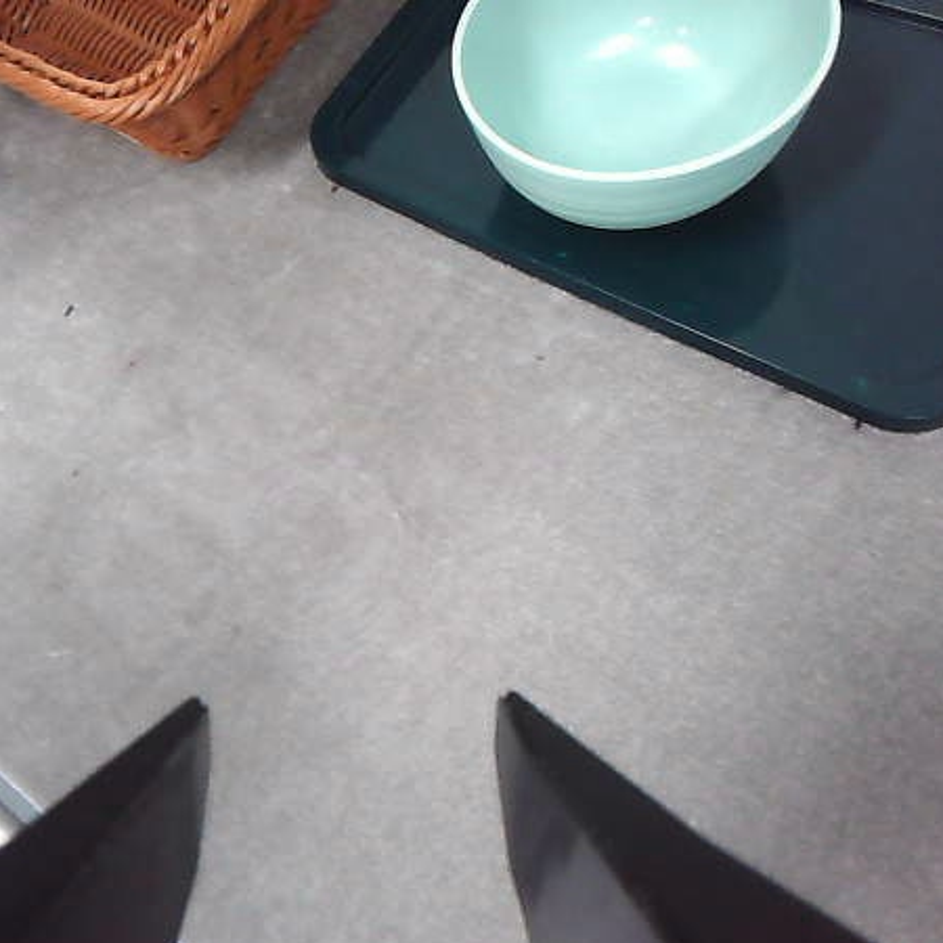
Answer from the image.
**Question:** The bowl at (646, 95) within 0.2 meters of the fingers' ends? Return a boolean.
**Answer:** false

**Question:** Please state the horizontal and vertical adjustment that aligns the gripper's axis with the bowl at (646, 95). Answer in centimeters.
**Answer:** You'd move 11.3 centimeters right and 8.5 centimeters up.

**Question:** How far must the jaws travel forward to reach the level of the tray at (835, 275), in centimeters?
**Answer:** 21.9 centimeters ahead.

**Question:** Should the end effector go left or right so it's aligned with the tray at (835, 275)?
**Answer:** Hmm, right.

